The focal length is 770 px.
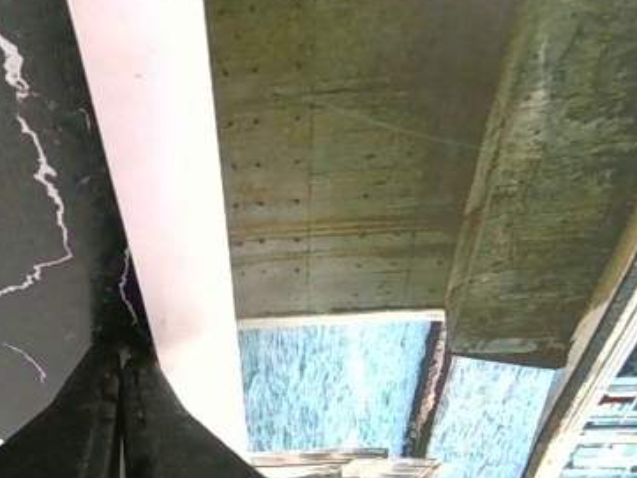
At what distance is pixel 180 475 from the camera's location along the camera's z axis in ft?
0.264

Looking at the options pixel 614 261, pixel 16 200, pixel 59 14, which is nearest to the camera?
pixel 59 14

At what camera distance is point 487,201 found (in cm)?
11.7

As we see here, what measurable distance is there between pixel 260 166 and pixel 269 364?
0.158 feet

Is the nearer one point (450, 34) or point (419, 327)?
point (450, 34)

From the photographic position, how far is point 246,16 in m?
0.090

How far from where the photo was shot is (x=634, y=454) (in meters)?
0.176

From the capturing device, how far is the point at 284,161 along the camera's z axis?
0.107 metres

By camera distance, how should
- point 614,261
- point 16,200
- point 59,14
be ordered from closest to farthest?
point 59,14 < point 16,200 < point 614,261

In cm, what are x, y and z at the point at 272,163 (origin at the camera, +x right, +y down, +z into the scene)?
(-0.7, -1.0, 10.7)

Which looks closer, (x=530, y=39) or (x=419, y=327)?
(x=530, y=39)

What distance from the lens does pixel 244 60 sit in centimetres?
9.5

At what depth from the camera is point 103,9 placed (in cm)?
8.5

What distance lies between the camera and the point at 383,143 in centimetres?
10.7

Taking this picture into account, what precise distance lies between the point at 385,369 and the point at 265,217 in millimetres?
46

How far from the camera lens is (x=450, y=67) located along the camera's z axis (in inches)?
3.92

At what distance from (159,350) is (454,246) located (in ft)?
0.170

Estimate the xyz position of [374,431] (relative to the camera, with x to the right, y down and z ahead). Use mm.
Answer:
(11, 40, 163)

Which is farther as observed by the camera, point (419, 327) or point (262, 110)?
point (419, 327)

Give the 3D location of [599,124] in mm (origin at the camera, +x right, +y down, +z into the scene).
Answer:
(35, -15, 109)

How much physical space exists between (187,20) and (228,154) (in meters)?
0.022
